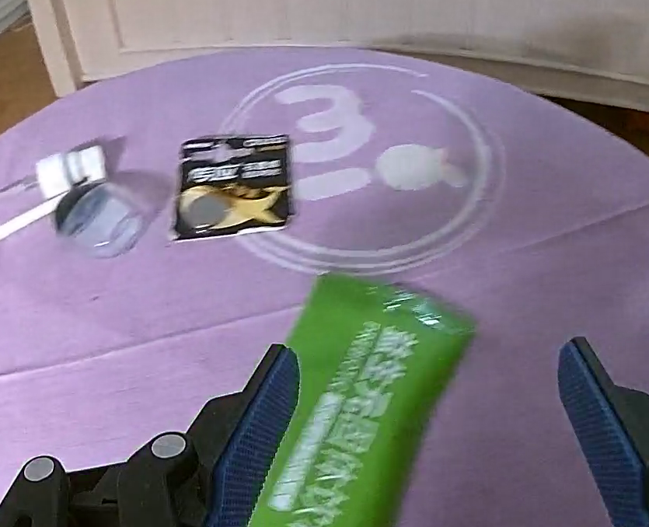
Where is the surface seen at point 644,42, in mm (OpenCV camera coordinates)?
(701, -501, 815)

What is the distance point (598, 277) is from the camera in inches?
7.44

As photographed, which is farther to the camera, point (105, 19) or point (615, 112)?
point (615, 112)

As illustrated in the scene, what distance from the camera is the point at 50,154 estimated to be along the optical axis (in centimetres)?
25.7

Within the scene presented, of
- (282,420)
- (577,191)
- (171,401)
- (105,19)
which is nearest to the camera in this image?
(282,420)

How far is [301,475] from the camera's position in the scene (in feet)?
0.457

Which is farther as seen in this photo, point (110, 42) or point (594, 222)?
point (110, 42)

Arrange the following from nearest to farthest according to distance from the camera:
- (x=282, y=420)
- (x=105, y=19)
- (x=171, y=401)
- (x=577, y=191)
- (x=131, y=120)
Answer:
(x=282, y=420), (x=171, y=401), (x=577, y=191), (x=131, y=120), (x=105, y=19)

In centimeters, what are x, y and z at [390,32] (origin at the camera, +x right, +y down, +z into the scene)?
(12.6, -49.4, 93.7)

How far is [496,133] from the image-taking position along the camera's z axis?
24.6cm

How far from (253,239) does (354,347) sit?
0.074 metres

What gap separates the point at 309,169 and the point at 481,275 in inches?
3.97

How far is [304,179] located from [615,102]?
1.068m

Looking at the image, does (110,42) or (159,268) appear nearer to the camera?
(159,268)

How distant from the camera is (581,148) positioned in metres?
0.237

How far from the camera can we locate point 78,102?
28.6 centimetres

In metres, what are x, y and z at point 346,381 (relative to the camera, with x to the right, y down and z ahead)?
(0.006, 0.040, 0.161)

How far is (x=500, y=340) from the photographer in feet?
0.581

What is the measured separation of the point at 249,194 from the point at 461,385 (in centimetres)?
13.3

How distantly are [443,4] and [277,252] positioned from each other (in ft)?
2.866

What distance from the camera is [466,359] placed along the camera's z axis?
17.4 cm

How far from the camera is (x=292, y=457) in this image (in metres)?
0.144

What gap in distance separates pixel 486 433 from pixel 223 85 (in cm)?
24.7
